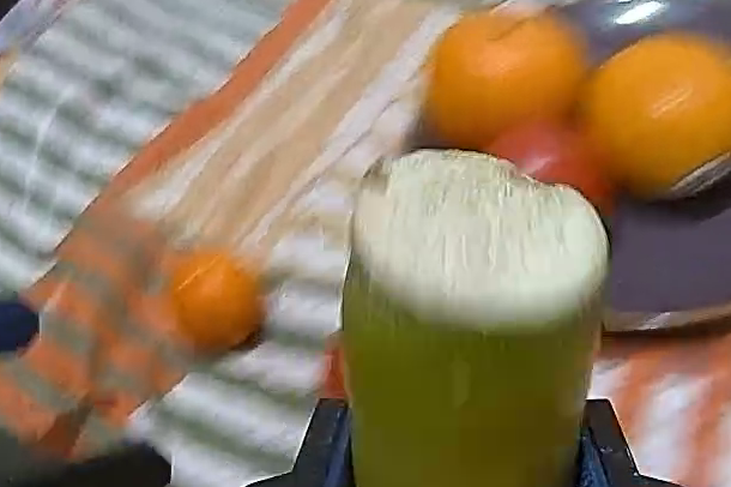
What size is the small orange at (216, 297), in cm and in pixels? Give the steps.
True size ≈ 3.7 cm
Edge pixels: (216, 250), (216, 350)
Size in the image = 350 - 250 = 100 px
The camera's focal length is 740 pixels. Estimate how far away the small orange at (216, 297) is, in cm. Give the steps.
Distance from the camera = focal length × true size / size in the image = 740 × 3.7 / 100 = 27.4 cm
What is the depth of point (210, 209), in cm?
32.5
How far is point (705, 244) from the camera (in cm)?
25.1
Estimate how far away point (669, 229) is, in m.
0.262
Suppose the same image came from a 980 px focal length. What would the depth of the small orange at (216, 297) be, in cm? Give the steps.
Distance from the camera = focal length × true size / size in the image = 980 × 3.7 / 100 = 36.3 cm
